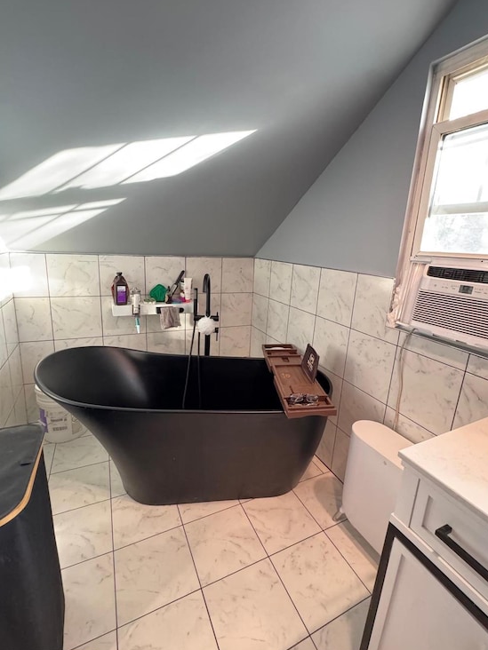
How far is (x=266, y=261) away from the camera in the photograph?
2.64m

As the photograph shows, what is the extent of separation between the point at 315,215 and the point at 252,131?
0.72 m

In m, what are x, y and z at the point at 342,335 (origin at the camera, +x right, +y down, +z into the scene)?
(0.61, 0.06, 1.87)

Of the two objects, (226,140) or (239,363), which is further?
(239,363)

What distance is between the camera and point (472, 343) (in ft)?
3.87

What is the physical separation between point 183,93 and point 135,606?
6.88ft

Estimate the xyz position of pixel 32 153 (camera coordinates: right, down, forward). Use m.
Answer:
(-0.94, -0.77, 1.40)

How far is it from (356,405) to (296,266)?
3.38 ft

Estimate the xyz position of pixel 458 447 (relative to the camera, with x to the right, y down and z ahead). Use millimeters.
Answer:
(626, 356, 891)

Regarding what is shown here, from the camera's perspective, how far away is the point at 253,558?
1.53 meters

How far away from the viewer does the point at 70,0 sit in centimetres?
86

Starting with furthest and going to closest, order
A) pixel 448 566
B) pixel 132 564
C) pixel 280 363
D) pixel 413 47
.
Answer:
1. pixel 280 363
2. pixel 132 564
3. pixel 413 47
4. pixel 448 566

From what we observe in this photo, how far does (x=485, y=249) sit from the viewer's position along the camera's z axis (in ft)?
3.89

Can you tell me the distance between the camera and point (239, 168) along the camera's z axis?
5.76 feet

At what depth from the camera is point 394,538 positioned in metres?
0.92

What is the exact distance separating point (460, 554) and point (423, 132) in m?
1.55

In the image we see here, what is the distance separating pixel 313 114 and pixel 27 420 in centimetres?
280

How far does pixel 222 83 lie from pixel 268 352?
1552 mm

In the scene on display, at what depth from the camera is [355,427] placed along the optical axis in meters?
1.58

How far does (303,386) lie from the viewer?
5.93 feet

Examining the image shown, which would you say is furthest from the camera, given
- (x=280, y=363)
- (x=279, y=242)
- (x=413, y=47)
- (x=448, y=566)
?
(x=279, y=242)

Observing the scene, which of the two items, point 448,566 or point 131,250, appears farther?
point 131,250

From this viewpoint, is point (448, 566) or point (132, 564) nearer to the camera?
point (448, 566)
